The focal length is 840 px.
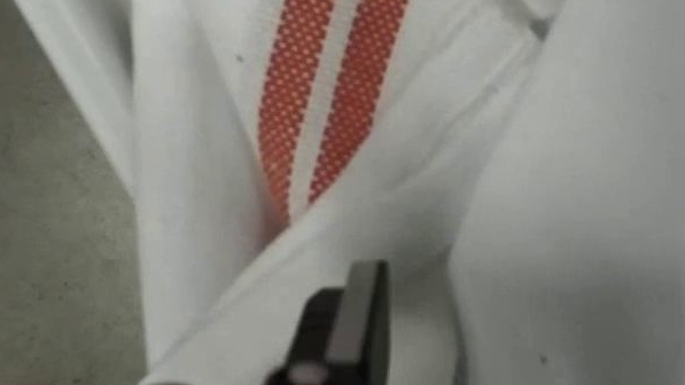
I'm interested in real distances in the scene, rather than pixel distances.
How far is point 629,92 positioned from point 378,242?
64 millimetres

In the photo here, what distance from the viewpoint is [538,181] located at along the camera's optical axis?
17.7cm

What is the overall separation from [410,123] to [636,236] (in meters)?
0.056

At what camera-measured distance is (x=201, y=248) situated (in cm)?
19.4

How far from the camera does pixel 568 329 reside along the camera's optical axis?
17.9 cm

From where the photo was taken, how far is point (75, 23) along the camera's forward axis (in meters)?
0.200

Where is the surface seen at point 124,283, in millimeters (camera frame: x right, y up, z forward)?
(-253, -108, 1034)

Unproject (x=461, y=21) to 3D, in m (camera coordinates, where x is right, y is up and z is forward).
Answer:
(0.026, 0.037, 0.179)

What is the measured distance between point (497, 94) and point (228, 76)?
59mm

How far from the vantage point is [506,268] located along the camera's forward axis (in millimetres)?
178

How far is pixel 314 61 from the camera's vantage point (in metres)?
0.183

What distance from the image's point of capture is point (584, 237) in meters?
0.178

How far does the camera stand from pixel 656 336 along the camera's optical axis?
0.184m

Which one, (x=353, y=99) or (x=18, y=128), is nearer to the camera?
(x=353, y=99)

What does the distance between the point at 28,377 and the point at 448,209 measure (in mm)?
977

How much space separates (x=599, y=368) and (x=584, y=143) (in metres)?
0.050

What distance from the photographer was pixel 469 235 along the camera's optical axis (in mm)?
179

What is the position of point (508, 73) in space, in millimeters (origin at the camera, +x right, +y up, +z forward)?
(36, 26, 178)

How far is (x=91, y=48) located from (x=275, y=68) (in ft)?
0.153

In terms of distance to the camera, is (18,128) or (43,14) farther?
(18,128)
